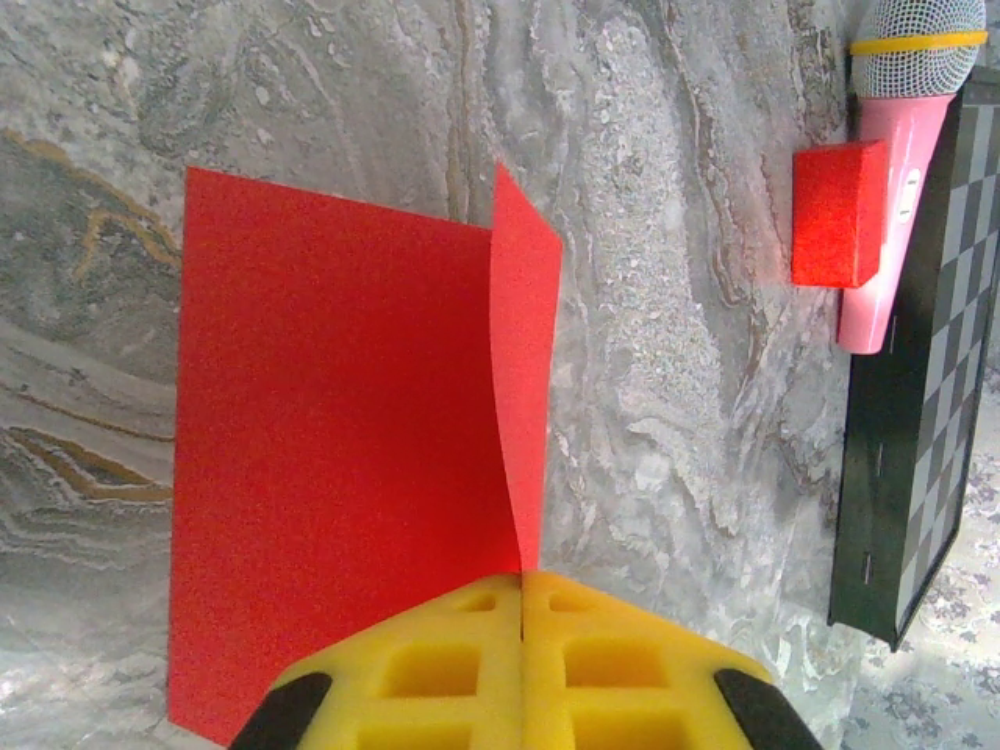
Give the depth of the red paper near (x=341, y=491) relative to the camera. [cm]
11.1 cm.
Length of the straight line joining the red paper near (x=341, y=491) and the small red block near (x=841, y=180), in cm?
25.0 cm.
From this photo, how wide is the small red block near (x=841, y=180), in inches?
1.6 in.
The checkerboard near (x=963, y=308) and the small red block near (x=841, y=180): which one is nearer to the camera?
The small red block.
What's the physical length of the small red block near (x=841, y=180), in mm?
61 mm.
